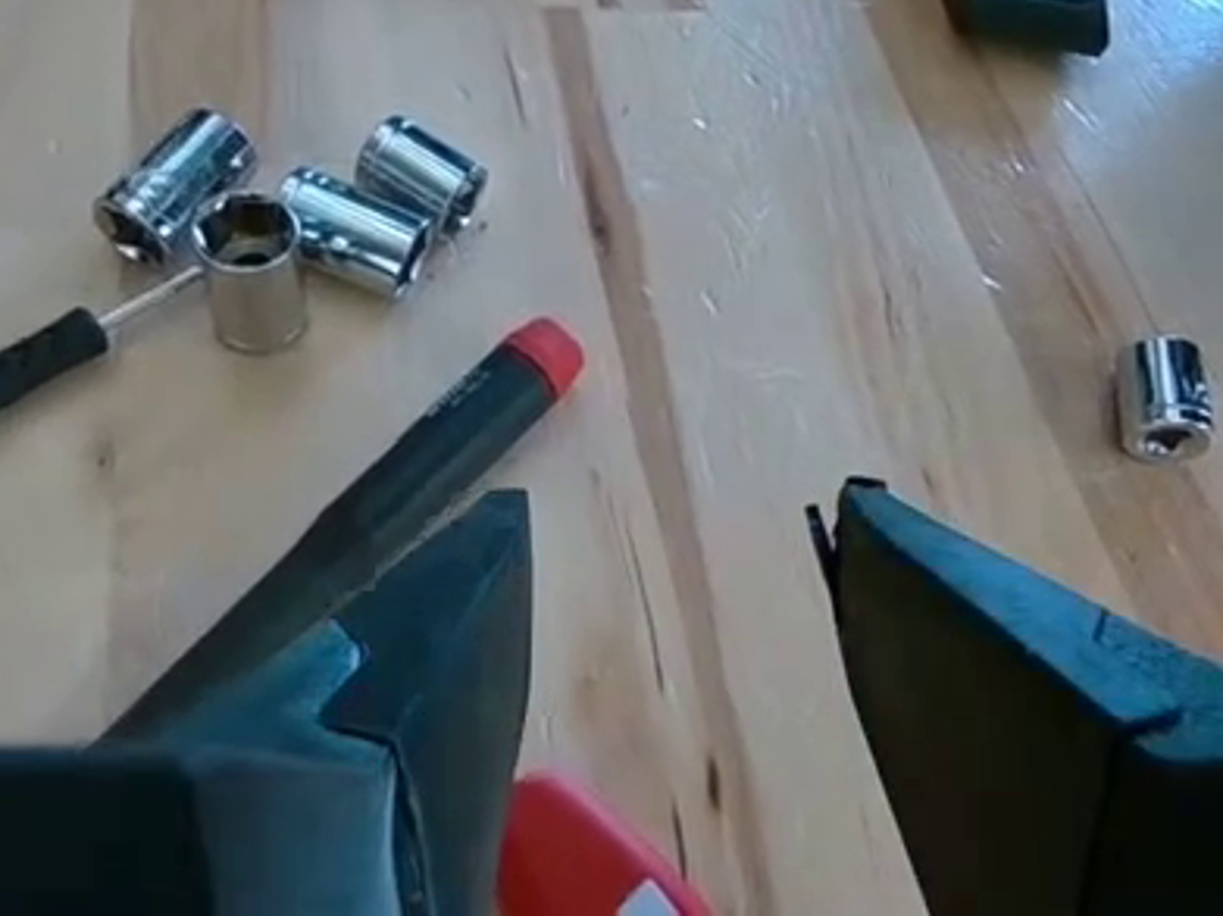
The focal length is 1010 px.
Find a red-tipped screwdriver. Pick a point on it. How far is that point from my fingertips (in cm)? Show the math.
Where the fingertips would meet: pixel (693, 527), depth ≈ 10.9 cm
Red-tipped screwdriver: pixel (436, 467), depth ≈ 16.3 cm
Ahead = object depth − fingertip depth = 16.3 − 10.9 = 5.4 cm
Right of the fingertips ≈ -3.6 cm
Down from the fingertips ≈ 0.0 cm
Straight-line distance = √(ahead² + right² + down²) = √(5.4² + (-3.6)² + 0.0²) = 6.5 cm
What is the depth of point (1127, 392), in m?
0.209
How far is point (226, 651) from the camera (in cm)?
14.7
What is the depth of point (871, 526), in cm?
9.3
